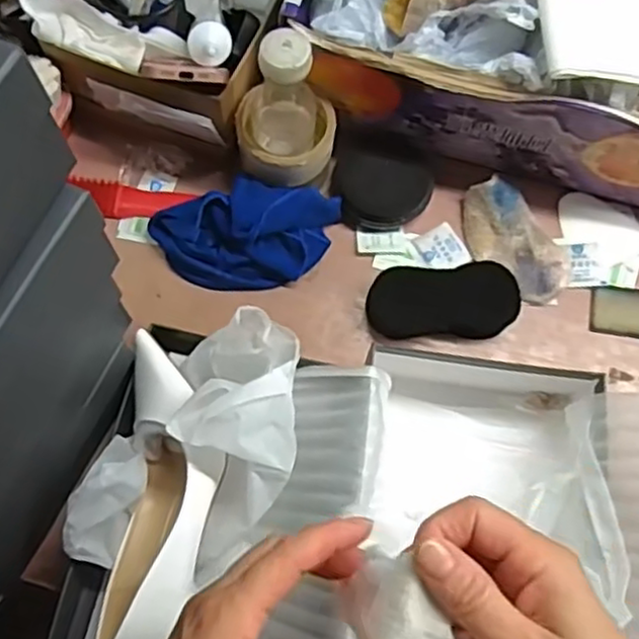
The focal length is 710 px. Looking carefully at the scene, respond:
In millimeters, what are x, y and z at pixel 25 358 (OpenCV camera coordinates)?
(-164, 22, 388)

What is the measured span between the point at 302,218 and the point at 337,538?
0.369m

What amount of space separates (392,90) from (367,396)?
0.880ft

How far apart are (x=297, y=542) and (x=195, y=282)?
0.372 meters

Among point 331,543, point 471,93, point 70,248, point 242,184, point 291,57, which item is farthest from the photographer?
point 242,184

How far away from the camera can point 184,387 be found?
0.574 metres

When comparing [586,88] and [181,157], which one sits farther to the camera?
[181,157]

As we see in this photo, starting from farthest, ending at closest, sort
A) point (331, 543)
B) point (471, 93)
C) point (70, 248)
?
point (471, 93), point (70, 248), point (331, 543)

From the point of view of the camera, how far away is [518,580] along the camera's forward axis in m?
0.309

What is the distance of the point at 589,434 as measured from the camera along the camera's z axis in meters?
0.549

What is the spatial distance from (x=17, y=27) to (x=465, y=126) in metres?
0.415

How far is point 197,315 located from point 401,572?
381 mm

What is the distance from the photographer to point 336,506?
0.519m

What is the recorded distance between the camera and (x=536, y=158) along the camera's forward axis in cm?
65.8

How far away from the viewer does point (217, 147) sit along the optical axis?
2.186 ft

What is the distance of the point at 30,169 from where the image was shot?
0.336 m

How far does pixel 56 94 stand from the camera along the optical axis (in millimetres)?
637

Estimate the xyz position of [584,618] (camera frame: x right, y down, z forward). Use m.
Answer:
(0.103, 0.116, 0.296)

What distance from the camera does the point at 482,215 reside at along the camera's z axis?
2.208 ft

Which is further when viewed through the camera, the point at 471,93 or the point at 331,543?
the point at 471,93

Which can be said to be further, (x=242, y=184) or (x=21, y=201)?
(x=242, y=184)

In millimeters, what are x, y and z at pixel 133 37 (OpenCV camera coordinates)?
(-171, -259, 623)

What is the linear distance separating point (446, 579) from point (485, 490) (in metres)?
0.281
